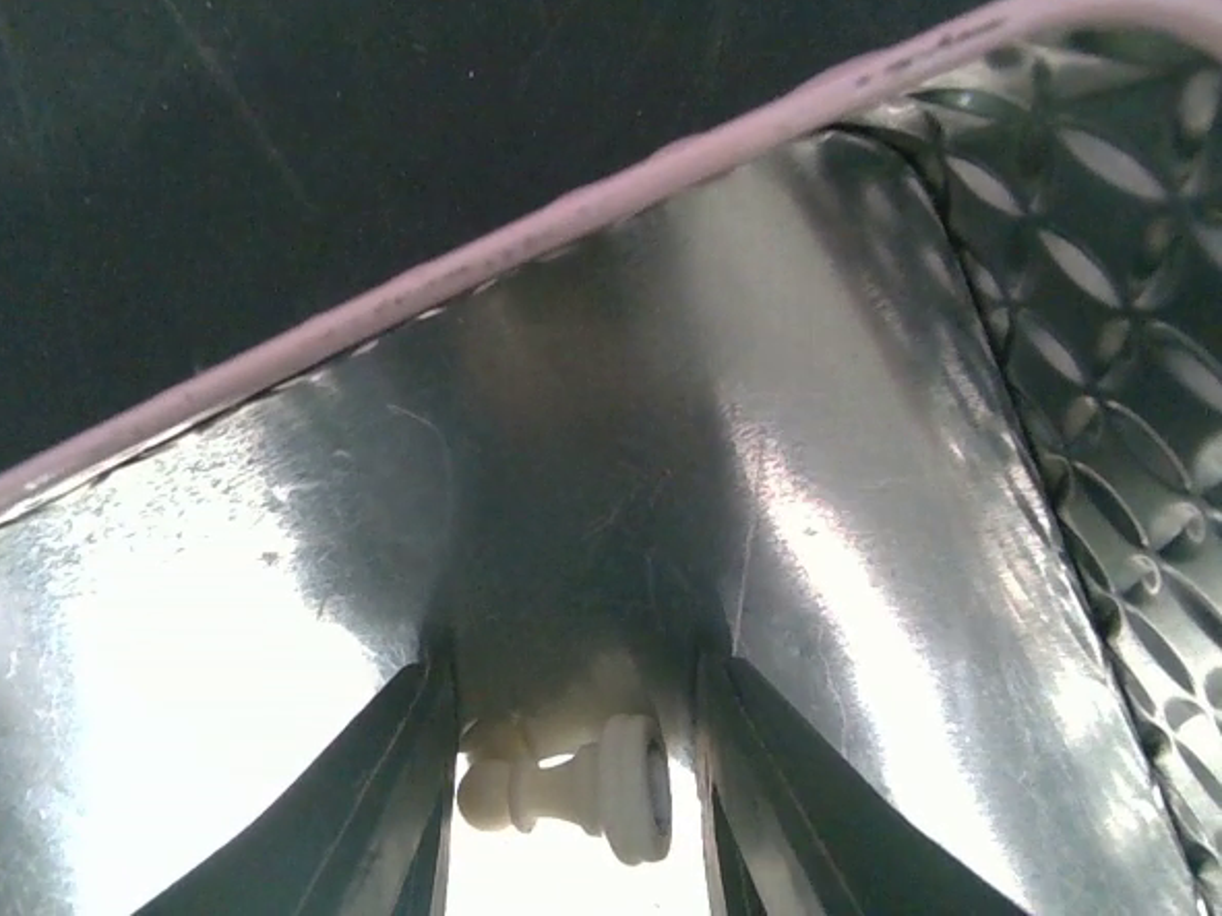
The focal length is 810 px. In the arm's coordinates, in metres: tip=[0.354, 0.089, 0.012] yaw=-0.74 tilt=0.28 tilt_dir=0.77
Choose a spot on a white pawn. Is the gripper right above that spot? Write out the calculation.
White pawn: at (613, 790)
Where the gripper would land: (575, 703)
Offset right in the image ≈ 0.004 m
Offset up in the image ≈ -0.006 m
Image right, in the arm's axes = (cos(yaw), sin(yaw)) = (cos(-0.74), sin(-0.74)) = (0.738, -0.674)
Image up, in the arm's axes = (-sin(yaw), cos(yaw)) = (0.674, 0.738)
Move = offset right × image right + offset up × image up = 0.004 × (0.738, -0.674) + (-0.006) × (0.674, 0.738) = (-0.001, -0.007) m
New position = tip + move = (0.354, 0.089) + (-0.001, -0.007) = (0.353, 0.082) m
Distance to move = √((-0.001)² + (-0.007)²) = 0.007 m
Lined up (within 0.02 m)? 0.007 < 0.02, so yes
